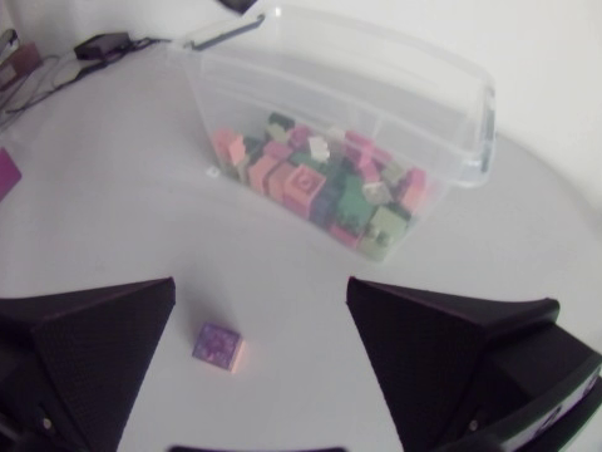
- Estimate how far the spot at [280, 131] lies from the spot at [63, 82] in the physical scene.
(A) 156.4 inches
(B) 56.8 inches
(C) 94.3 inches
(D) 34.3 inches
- (D) 34.3 inches
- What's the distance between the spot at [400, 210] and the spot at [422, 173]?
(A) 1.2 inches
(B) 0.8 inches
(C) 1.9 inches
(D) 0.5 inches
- (C) 1.9 inches
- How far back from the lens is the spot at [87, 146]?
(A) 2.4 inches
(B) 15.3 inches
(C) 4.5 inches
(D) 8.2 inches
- (B) 15.3 inches
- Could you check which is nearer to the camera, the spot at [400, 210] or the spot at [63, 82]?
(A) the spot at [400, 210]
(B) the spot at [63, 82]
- (A) the spot at [400, 210]
